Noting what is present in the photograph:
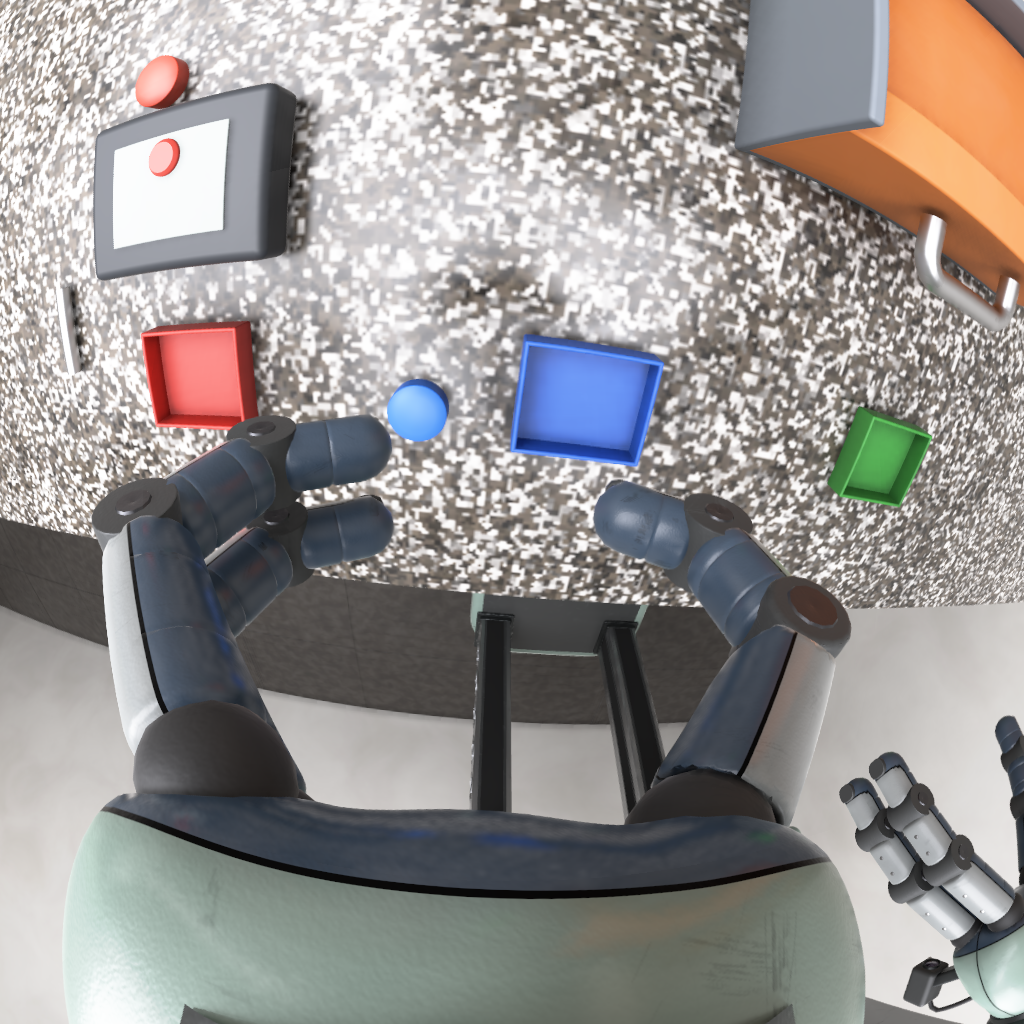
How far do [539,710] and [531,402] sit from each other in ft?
6.41

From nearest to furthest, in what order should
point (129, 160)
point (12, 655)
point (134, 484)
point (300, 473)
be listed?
1. point (134, 484)
2. point (300, 473)
3. point (129, 160)
4. point (12, 655)

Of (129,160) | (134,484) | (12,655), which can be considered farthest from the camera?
(12,655)

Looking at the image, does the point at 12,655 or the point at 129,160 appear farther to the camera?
the point at 12,655

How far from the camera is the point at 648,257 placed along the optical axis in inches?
8.00

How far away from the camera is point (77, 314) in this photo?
0.646 ft

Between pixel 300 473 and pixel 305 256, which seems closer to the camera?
pixel 300 473

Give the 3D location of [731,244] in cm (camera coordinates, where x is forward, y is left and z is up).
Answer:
(19.6, -11.3, 13.7)

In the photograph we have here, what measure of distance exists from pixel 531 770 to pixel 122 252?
2.08 meters

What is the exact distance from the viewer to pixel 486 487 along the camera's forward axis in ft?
0.91

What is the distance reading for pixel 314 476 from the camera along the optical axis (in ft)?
0.31

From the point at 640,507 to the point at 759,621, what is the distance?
3.8cm

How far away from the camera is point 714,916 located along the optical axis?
0.081ft

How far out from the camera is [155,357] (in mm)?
213

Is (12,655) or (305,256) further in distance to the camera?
(12,655)

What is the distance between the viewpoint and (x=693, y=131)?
164mm

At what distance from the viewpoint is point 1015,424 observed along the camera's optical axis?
0.24m

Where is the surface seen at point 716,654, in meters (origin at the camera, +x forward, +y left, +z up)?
(1.772, -0.851, -0.593)

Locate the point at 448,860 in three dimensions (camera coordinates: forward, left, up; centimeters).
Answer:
(2.8, 0.5, -2.6)

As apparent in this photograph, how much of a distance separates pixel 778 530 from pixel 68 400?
0.53m

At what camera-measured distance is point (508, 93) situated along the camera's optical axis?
15.7cm

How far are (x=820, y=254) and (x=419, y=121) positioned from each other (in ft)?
0.72

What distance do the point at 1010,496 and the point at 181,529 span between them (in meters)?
0.59
